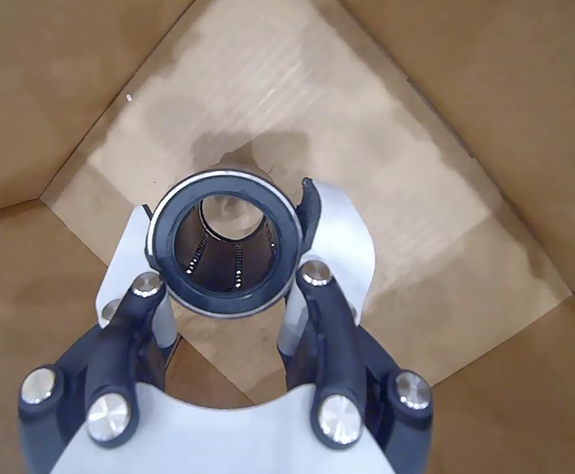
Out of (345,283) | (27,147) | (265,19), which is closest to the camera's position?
(345,283)

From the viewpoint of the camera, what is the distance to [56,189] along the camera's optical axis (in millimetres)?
179

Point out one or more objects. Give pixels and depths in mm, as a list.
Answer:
- linear bearing (161, 246): 93 mm

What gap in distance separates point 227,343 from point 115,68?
0.189m

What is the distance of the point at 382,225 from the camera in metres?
0.194

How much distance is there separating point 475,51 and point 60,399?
16.5cm

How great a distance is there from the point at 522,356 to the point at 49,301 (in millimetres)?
281

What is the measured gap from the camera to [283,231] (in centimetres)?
9.4

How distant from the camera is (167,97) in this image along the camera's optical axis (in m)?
0.164

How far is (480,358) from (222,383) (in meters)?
0.178

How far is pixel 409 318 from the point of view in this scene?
21.7 cm

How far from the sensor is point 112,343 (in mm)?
71

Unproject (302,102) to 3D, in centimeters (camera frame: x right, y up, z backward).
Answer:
(0.8, 7.5, -16.8)

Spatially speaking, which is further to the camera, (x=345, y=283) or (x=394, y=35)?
(x=394, y=35)

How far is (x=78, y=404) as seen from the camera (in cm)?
6.9

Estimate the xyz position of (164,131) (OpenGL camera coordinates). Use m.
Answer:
(-0.075, 0.063, -0.170)

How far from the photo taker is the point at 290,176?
18.2 centimetres

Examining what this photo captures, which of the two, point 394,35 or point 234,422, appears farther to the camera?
point 394,35
